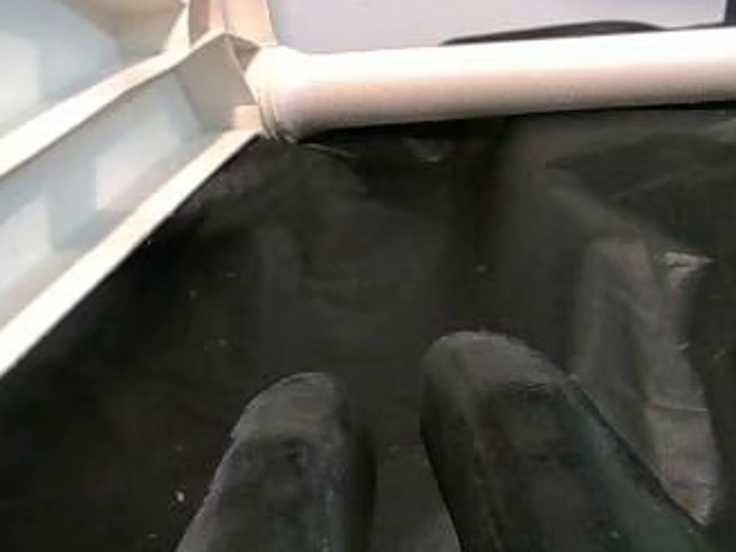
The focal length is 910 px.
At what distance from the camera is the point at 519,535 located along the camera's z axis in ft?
0.218

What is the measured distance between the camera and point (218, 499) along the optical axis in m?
0.067

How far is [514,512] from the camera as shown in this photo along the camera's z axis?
0.223 ft

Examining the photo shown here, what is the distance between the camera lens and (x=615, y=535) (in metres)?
0.066

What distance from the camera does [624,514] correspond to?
6.7cm

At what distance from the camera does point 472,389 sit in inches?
2.94

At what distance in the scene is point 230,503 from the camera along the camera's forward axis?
6.5 cm

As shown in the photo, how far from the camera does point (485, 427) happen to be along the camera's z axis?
0.240 ft

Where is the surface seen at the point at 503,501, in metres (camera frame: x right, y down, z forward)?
(0.010, 0.017, 0.069)

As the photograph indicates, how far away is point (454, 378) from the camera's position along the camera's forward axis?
0.076 metres

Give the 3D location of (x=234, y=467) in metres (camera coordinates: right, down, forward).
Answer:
(-0.010, 0.015, 0.071)
